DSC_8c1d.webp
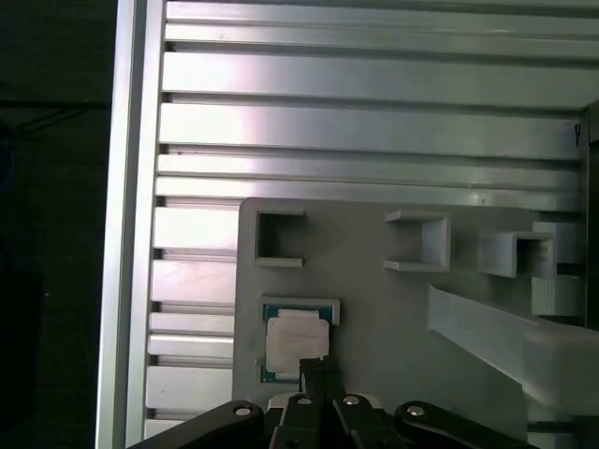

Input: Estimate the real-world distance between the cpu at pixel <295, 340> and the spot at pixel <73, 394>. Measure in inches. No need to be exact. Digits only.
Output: 46
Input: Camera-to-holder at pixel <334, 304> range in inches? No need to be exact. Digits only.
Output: 10
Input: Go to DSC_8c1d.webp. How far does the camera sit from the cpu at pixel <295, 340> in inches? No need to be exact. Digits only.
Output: 10
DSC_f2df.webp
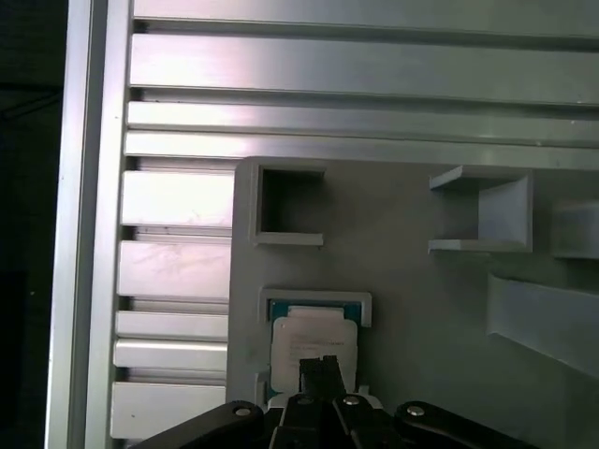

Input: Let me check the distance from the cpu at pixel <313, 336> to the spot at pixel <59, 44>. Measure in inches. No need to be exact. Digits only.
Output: 50
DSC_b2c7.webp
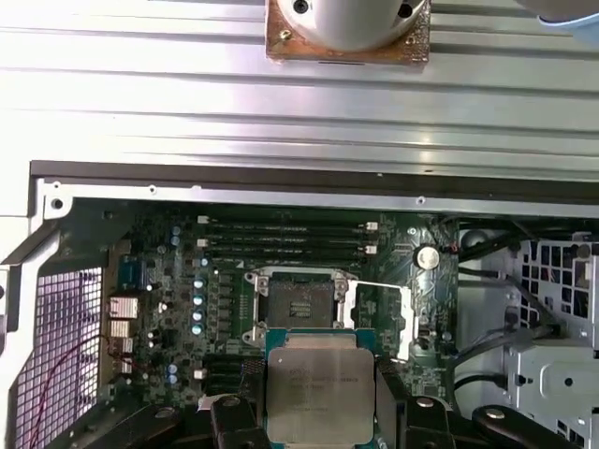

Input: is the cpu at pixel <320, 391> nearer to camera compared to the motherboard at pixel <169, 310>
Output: yes
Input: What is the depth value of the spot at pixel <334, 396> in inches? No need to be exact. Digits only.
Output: 6
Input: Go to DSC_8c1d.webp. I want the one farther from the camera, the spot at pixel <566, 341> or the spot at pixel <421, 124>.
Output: spot at pixel <421, 124>
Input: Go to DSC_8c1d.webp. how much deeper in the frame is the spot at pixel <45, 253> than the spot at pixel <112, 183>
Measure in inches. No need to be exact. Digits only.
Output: 33
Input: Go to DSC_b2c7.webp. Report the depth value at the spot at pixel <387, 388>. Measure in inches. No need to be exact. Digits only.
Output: 5
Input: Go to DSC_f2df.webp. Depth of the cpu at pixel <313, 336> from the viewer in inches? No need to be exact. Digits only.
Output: 7
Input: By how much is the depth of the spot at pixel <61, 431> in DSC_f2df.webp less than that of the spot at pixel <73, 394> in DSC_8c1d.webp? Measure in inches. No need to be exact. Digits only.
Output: 35
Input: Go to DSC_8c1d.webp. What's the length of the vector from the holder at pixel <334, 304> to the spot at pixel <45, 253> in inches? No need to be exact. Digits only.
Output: 46
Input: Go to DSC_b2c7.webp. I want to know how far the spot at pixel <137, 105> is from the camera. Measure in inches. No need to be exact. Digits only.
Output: 14
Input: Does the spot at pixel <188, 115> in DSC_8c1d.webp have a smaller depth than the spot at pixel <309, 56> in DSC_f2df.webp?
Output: no
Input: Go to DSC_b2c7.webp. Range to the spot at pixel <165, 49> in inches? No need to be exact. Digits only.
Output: 14
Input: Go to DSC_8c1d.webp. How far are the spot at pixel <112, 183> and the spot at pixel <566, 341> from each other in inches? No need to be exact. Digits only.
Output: 11
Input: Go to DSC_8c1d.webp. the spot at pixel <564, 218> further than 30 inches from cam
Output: no
